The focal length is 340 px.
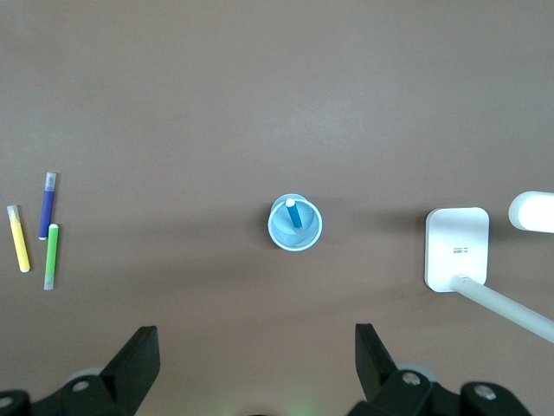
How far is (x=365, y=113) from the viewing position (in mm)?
631

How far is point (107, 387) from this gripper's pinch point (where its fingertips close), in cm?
7.1

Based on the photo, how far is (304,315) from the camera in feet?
2.229

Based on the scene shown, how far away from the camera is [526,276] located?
0.676m

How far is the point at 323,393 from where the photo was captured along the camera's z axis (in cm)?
70.2

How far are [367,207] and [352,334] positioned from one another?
26.4cm

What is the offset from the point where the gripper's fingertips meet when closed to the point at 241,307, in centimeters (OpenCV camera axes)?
(-6.4, 13.7, 51.2)

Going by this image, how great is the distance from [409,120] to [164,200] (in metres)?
0.493

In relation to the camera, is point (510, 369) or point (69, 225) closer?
point (69, 225)

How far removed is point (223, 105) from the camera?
0.626 meters

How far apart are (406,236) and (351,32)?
1.310 feet

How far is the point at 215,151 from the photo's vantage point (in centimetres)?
63.6

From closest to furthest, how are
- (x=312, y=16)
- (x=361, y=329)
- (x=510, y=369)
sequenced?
(x=361, y=329)
(x=312, y=16)
(x=510, y=369)

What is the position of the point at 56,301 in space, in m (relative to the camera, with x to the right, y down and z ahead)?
(-0.448, 0.185, 0.668)

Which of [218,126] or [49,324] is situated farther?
[49,324]

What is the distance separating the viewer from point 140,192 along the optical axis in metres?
0.643

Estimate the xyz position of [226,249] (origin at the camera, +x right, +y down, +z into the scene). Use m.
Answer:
(-0.104, 0.078, 0.660)

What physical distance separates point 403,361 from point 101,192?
27.52 inches

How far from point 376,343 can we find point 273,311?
573 mm

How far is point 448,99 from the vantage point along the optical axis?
24.80 inches

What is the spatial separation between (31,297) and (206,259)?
36.2cm

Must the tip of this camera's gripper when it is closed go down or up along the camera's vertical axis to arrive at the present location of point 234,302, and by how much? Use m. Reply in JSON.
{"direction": "down", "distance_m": 0.128}

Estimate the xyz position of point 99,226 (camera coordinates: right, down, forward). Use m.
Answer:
(-0.351, 0.034, 0.650)

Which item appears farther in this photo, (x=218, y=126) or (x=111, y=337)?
(x=111, y=337)

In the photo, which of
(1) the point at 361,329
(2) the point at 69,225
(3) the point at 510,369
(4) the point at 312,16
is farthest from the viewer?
(3) the point at 510,369

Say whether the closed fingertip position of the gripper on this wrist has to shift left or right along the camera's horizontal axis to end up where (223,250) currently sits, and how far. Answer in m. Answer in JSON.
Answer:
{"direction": "left", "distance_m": 0.098}

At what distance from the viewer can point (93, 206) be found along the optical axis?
645 millimetres
